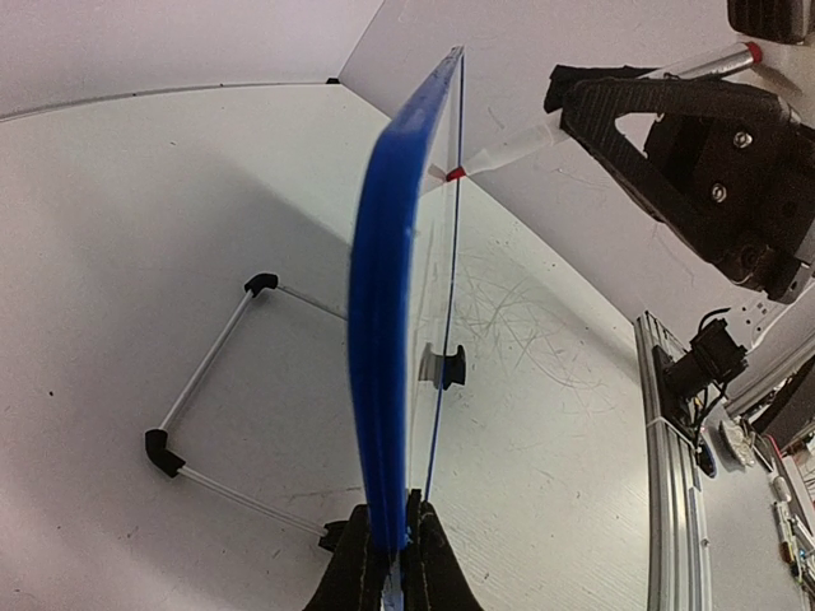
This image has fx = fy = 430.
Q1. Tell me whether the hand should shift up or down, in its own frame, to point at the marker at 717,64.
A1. up

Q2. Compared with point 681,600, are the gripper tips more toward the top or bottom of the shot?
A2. top

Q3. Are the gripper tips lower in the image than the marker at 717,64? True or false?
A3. true

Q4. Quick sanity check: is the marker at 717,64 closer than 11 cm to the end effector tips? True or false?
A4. false

